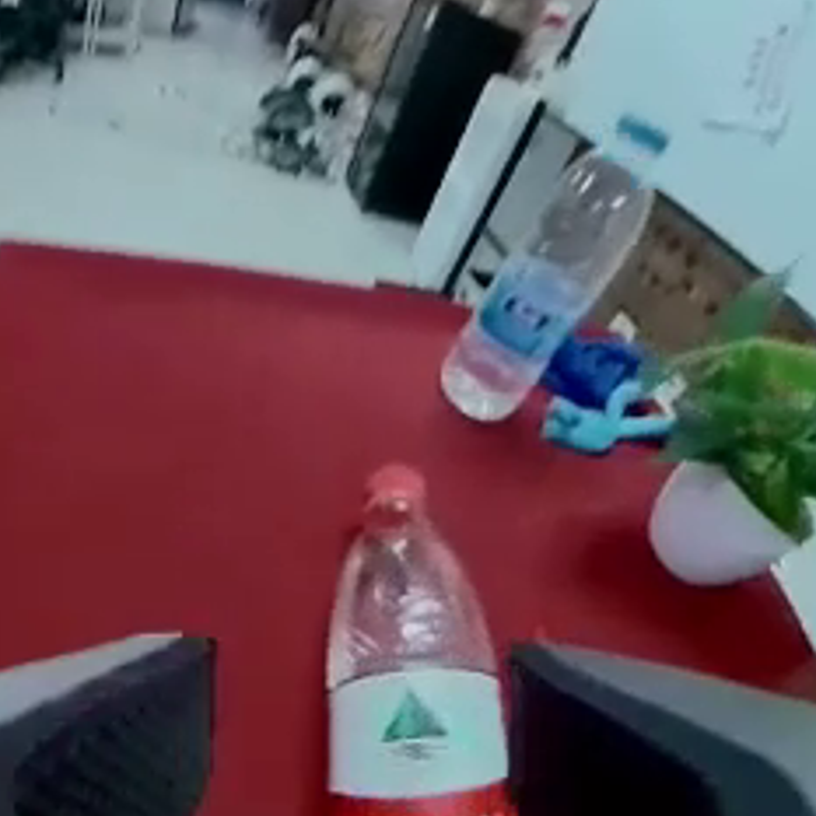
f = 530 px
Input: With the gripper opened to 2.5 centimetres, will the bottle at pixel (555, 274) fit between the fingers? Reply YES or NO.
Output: NO
